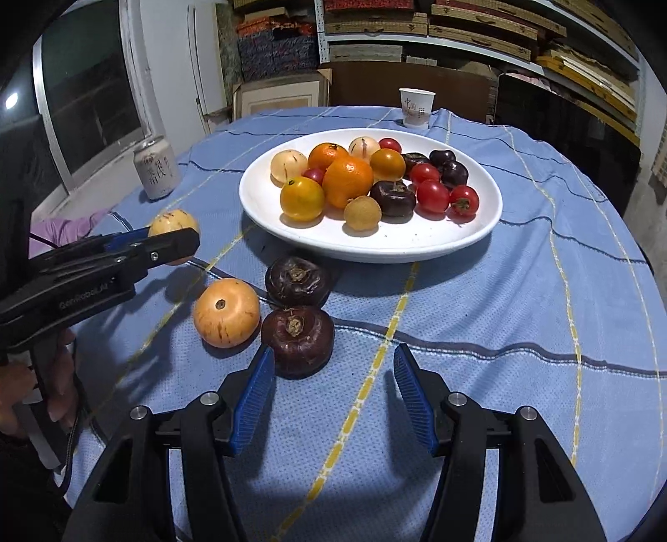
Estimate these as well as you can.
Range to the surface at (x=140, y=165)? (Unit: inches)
about 10.4 in
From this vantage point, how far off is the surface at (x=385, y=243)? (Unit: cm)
about 19.5 cm
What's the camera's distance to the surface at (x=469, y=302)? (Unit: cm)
about 16.1 cm
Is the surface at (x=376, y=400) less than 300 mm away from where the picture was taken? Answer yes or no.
yes
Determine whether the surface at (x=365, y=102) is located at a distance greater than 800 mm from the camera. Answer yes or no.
yes
